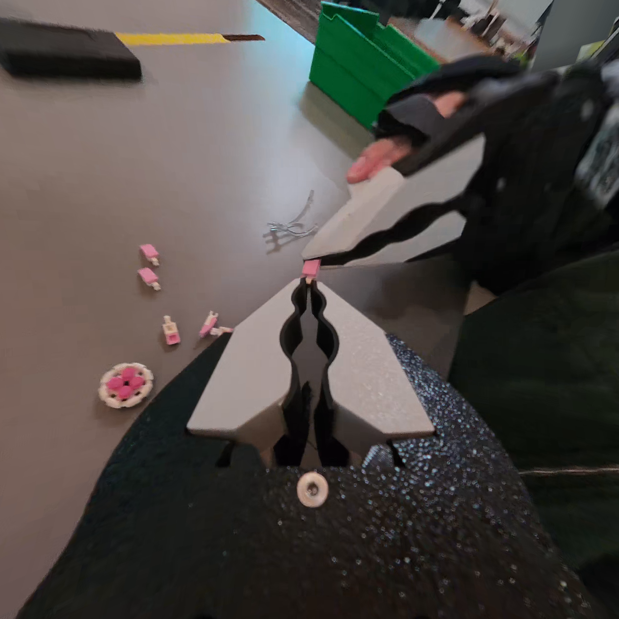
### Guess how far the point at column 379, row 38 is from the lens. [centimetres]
56.0 centimetres

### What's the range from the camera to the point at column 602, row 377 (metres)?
0.178 metres

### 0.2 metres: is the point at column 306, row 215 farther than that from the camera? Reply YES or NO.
YES

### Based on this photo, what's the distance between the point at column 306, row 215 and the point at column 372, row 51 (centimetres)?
33.7 centimetres

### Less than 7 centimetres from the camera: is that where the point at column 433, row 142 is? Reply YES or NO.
NO

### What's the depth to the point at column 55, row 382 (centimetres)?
16.1 centimetres

